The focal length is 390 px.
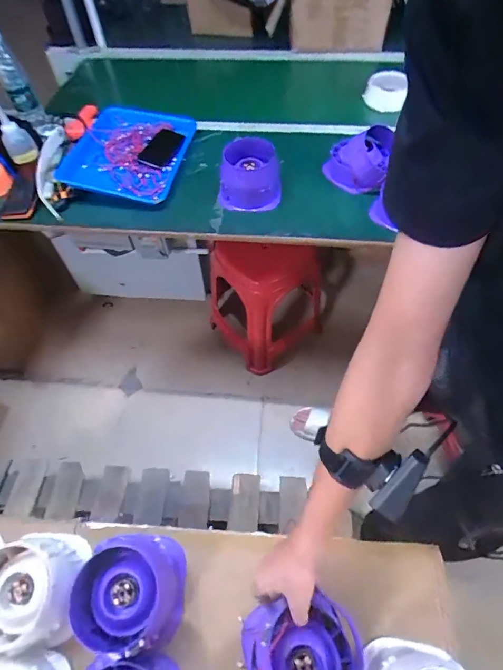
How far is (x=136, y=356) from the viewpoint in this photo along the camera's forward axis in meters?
1.508

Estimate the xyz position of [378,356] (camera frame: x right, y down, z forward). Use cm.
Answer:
(10.8, 1.9, 32.9)

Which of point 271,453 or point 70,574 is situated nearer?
point 70,574

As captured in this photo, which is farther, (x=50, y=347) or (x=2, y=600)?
(x=50, y=347)

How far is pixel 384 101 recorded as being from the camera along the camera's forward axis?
1123mm

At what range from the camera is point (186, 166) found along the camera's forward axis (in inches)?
36.57

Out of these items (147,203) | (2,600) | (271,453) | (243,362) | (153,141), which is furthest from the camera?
(243,362)

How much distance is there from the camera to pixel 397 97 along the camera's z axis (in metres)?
1.131

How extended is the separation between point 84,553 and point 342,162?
900 mm

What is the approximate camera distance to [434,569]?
563 millimetres

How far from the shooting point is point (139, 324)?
158.9cm

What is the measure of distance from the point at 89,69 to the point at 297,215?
1.013m

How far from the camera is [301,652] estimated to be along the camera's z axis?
473 millimetres

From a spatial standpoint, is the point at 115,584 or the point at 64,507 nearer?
the point at 115,584

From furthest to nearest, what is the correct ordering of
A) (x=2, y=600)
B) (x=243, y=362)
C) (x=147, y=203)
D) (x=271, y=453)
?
1. (x=243, y=362)
2. (x=271, y=453)
3. (x=147, y=203)
4. (x=2, y=600)

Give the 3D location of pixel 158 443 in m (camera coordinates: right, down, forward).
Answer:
(-0.326, 0.382, 1.361)

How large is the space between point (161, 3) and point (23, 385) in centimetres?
138.8

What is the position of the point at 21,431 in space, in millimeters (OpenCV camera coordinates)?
(-742, 312, 1252)

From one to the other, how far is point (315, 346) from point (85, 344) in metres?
0.896

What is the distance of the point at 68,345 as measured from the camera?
4.965 feet

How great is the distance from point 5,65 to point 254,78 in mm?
681

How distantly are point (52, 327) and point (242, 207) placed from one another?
38.55 inches

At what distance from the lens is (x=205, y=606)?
563 mm
